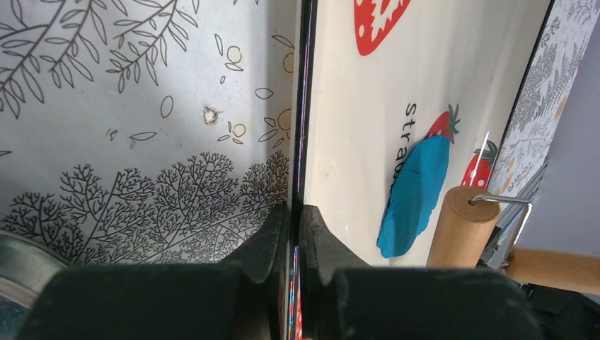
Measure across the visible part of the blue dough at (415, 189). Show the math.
Real size ≈ 10.3 cm
Edge pixels: (393, 256), (434, 136)
Size in the image = √((434 - 393)² + (256 - 136)²) = 127 px
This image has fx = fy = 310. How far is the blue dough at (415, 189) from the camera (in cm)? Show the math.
Depth = focal length × real size / size in the image = 310 × 10.3 / 127 = 25.1 cm
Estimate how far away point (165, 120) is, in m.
0.102
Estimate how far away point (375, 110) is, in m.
0.170
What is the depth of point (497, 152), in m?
0.340
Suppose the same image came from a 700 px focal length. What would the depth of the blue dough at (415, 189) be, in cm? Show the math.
Depth = focal length × real size / size in the image = 700 × 10.3 / 127 = 56.8 cm
